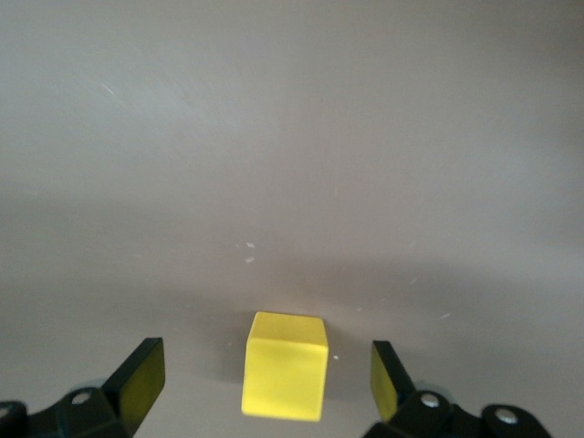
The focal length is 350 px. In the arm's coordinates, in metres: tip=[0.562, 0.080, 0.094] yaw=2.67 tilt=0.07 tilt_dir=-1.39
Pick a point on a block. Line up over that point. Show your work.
Block: at (286, 350)
Spot straight below the gripper: (283, 296)
Offset right in the picture ≈ 0.005 m
Offset up in the picture ≈ -0.019 m
Picture right, in the arm's axes = (cos(yaw), sin(yaw)) = (cos(2.67), sin(2.67)) = (-0.891, 0.454)
Picture up, in the arm's axes = (-sin(yaw), cos(yaw)) = (-0.454, -0.891)
Move = offset right · picture right + offset up · picture up = 0.005 · (-0.891, 0.454) + (-0.019) · (-0.454, -0.891) = (0.004, 0.019) m
New position = tip + move = (0.562, 0.080) + (0.004, 0.019) = (0.566, 0.099) m
Length of the move = √(0.004² + 0.019²) = 0.019 m
Lined up before the move (within 0.02 m)? 0.019 < 0.02, so yes
